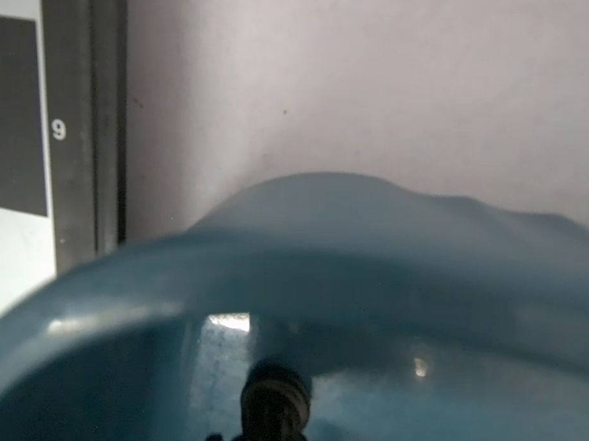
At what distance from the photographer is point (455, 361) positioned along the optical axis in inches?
4.11

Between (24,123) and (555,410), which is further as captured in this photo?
(555,410)

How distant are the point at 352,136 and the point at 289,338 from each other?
4.8cm

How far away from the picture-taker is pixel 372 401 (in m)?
0.111

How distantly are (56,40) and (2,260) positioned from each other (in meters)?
0.047

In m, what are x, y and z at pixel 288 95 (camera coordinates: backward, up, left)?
(-0.091, 0.025, 0.002)

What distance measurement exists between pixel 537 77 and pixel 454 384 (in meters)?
0.066

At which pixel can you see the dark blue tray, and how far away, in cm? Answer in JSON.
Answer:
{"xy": [119, 276], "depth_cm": 3.3}

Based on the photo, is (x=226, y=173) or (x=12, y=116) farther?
(x=226, y=173)

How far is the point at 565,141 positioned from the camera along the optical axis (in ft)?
0.293

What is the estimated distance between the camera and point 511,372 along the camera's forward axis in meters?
0.104

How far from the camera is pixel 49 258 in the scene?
0.087m

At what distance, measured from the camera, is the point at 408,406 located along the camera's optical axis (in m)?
0.110

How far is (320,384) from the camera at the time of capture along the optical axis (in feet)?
0.362

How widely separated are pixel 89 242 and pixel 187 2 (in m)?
0.051

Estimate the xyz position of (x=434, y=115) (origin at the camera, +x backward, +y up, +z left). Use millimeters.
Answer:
(-90, 20, -28)

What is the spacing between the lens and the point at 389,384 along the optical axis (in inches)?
4.26
